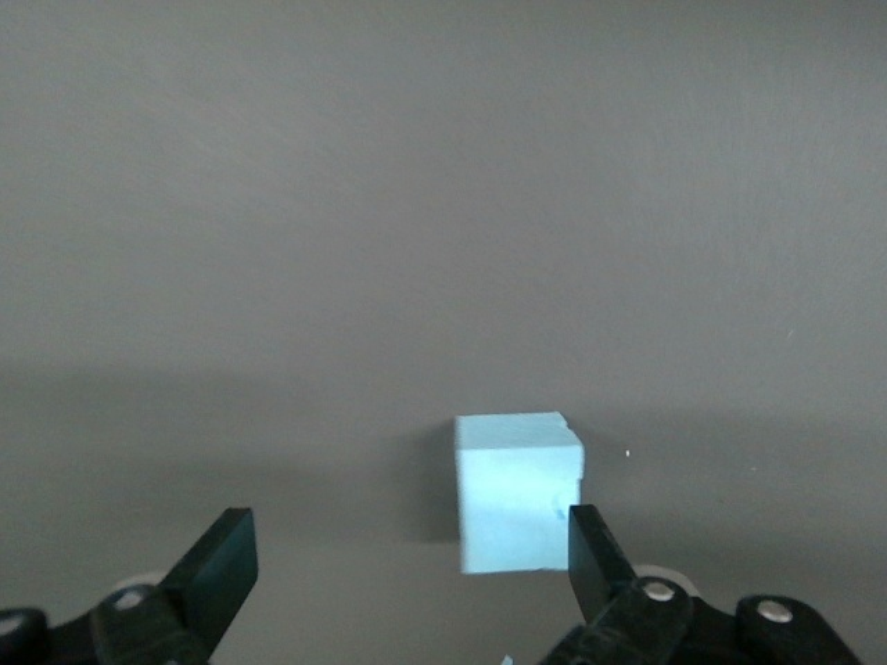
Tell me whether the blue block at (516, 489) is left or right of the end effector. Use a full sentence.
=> To reach the blue block at (516, 489), the hand has to go right.
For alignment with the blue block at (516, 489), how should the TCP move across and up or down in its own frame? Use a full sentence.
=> The alignment correction needed for the blue block at (516, 489) in gripper coordinates is 4.4 cm right and 2.0 cm down.
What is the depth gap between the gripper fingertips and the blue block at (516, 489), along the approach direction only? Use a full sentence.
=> Depth-wise, along the approach, the blue block at (516, 489) lies in front of the fingers by 9.7 cm.
